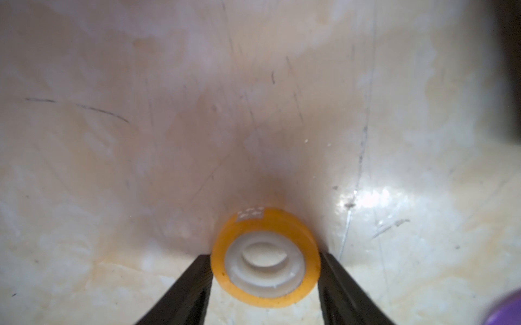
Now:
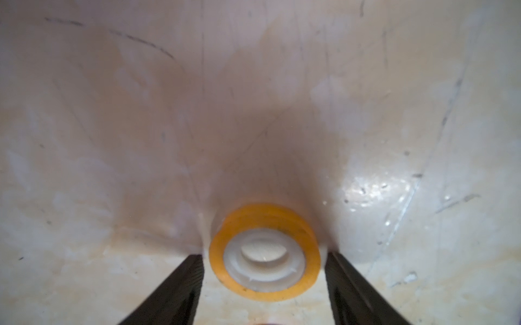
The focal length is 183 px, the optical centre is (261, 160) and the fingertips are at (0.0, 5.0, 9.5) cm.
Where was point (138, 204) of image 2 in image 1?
[112, 242]
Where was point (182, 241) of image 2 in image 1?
[153, 272]
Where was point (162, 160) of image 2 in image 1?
[128, 203]
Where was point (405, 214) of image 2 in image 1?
[346, 240]
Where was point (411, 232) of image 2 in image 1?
[355, 256]
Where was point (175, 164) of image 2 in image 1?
[140, 206]
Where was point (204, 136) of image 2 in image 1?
[161, 182]
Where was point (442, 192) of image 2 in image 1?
[374, 219]
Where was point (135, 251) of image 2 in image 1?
[114, 283]
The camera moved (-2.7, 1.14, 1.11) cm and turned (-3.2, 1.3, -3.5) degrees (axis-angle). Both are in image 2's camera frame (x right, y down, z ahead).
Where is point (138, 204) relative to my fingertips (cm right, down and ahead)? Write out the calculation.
Same point in image 1: (112, 242)
Lens distortion: small
With the camera's turn undone = (112, 242) rotated by (3.2, -1.3, 3.5) degrees = (104, 222)
Parallax in x = 104 - 138 = -34 px
Pixels from centre = 104 - 261 = -157 px
Depth = (focal length × move right - pixels from centre × move ahead) / parallax = (183 × (-2.7) - (-157) × 1.11) / (-34) = (-494.1 - (-174.27)) / (-34) = -319.83 / (-34) = 9.4 cm
Right of the camera = (x - centre x) × depth / focal length = (138 - 261) × 9.4 / 183 = -6.3 cm
Down from the camera = (y - centre y) × depth / focal length = (204 - 160) × 9.4 / 183 = 2.3 cm
From the fingertips = (right, down, depth) - fingertips = (-6.3, 2.3, 9.4) - (0.0, 5.0, 9.5) = (-6.3, -2.7, -0.1) cm
Would the fingertips close on that exact spot? no
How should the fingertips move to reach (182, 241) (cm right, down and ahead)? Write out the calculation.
Same point in image 1: (153, 272)
Lens distortion: small
With the camera's turn undone = (153, 272) rotated by (3.2, -1.3, 3.5) degrees = (145, 253)
Parallax in x = 145 - 182 = -37 px
Pixels from centre = 145 - 261 = -116 px
Depth = (focal length × move right - pixels from centre × move ahead) / parallax = (183 × (-2.7) - (-116) × 1.11) / (-37) = (-494.1 - (-128.76)) / (-37) = -365.34 / (-37) = 9.9 cm
Right of the camera ≈ -4.3 cm
Down from the camera ≈ 4.1 cm
From the fingertips = (right, down, depth) - fingertips = (-4.3, 4.1, 9.9) - (0.0, 5.0, 9.5) = (-4.3, -0.9, 0.4) cm
Would the fingertips close on that exact spot? maybe
